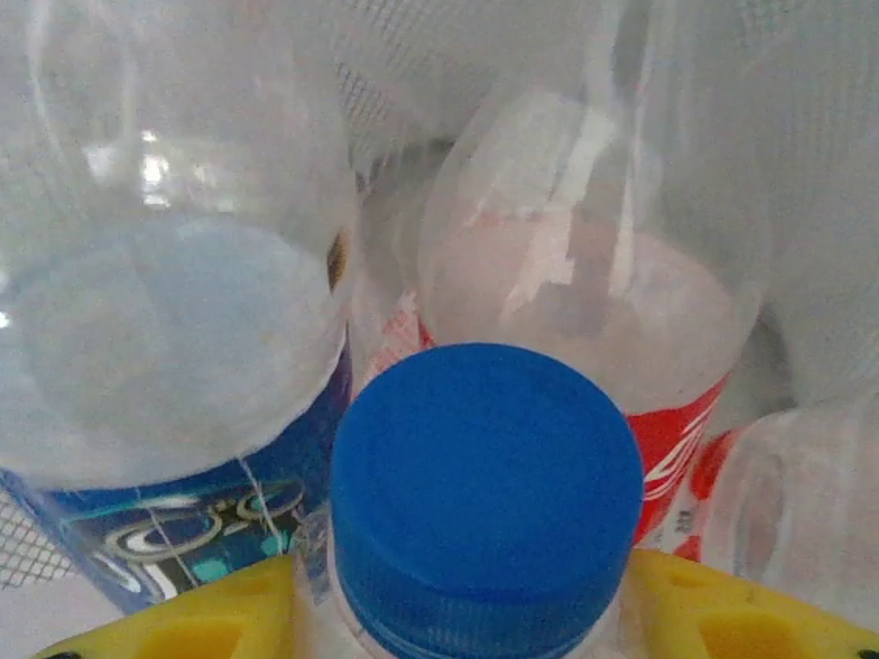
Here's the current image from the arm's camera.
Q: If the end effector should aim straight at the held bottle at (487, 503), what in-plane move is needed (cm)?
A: right: 0.1 cm, up: 3.4 cm
